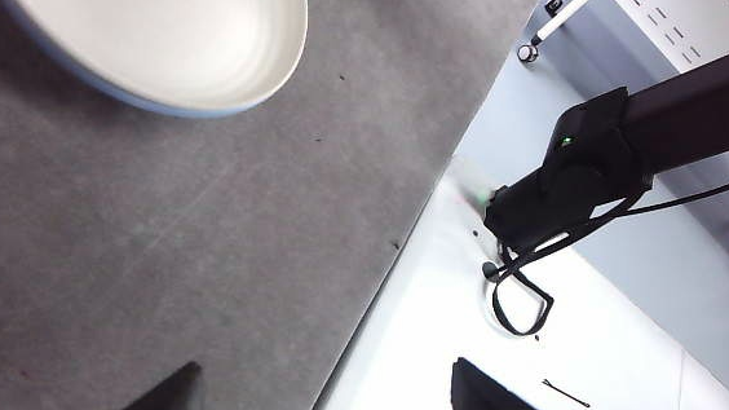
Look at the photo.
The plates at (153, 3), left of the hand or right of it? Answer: Left.
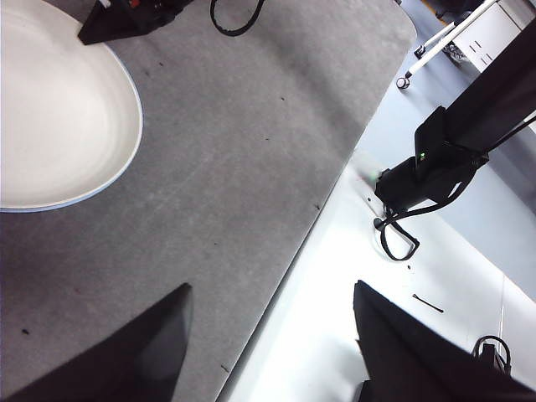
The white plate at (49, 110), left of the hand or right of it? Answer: Left.
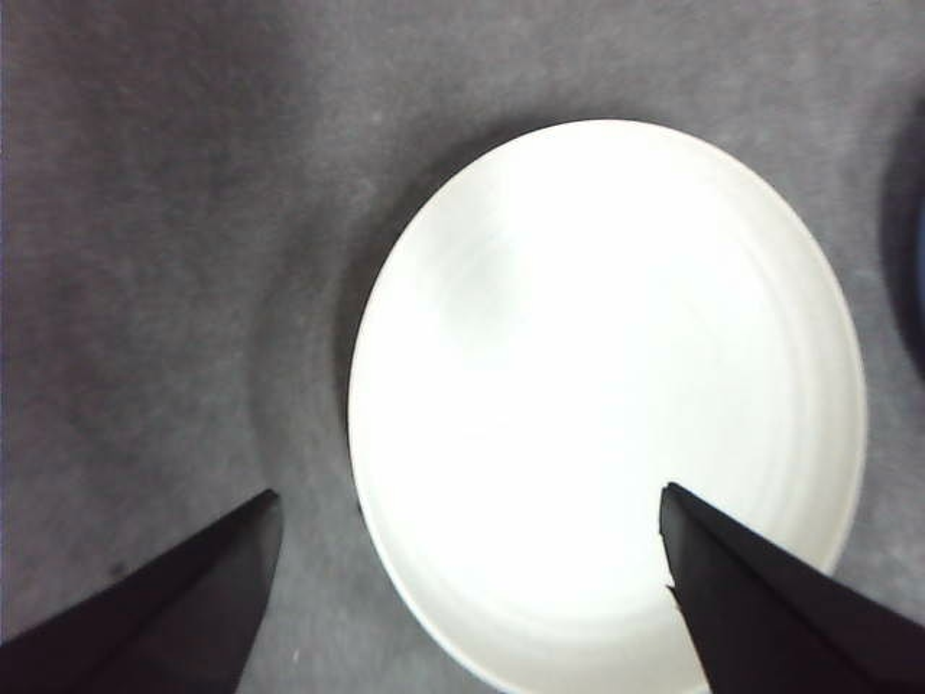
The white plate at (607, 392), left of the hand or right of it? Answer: Right.
